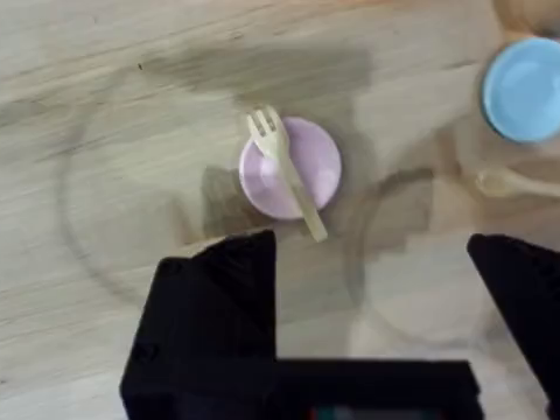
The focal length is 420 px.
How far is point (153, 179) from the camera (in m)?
0.33
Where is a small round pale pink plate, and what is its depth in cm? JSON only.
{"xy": [313, 151], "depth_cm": 33.1}
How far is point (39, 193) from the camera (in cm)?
32.6
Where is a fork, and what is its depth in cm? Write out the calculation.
Pixel: (270, 134)
Endpoints: (257, 110), (322, 240)
Size in the image = sqrt((322 - 257)^2 + (240 - 110)^2) = 145 px
Physical size: about 11.2 cm
Depth = focal length * physical size / size in the image = 420 * 11.2 / 145 = 32.4 cm
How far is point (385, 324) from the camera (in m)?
0.38
